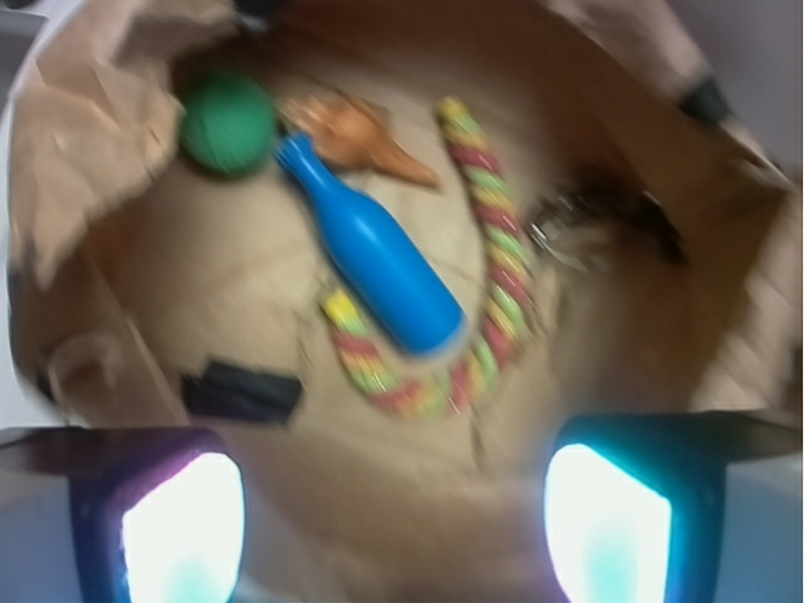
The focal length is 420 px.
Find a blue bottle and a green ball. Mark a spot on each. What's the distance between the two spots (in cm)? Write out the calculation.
Blue bottle: pixel (367, 244), depth ≈ 17.7 cm
Green ball: pixel (228, 132), depth ≈ 16.2 cm
Difference across the image ≈ 7.0 cm
Depth difference = 17.7 - 16.2 = 1.5 cm
Distance = √(difference across the image² + depth difference²) = √(7.0² + 1.5²) = 7.2 cm
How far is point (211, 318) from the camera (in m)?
0.19
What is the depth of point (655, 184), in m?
0.20
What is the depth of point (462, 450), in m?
0.22
